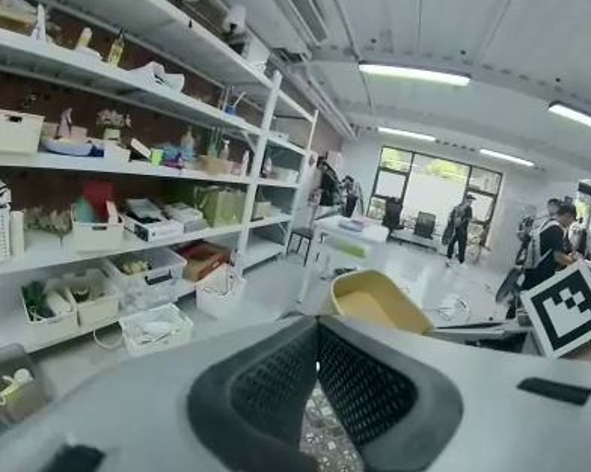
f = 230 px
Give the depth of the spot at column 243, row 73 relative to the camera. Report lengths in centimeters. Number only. 150.4
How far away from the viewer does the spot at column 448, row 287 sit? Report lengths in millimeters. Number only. 3071
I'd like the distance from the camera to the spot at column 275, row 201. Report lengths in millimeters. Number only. 3058
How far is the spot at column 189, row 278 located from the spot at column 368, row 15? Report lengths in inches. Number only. 116.6
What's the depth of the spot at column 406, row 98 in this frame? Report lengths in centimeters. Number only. 329.6
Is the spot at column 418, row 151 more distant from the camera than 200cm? Yes.
